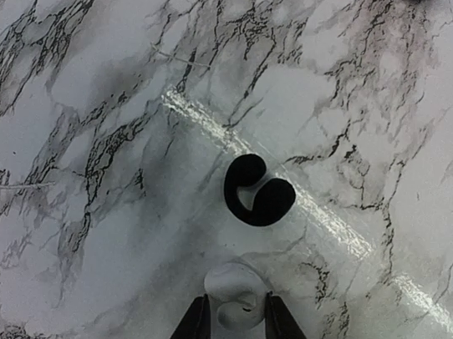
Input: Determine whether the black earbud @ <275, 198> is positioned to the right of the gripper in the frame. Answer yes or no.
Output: Yes.
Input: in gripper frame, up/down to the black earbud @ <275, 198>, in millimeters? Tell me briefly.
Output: 36 millimeters up relative to the gripper axis.
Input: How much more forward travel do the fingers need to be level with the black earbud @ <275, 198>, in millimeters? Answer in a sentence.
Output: The black earbud @ <275, 198> is 20 millimeters ahead.
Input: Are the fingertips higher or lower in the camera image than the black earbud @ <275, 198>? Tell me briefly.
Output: In the camera image, the fingertips appear lower than the black earbud @ <275, 198>.
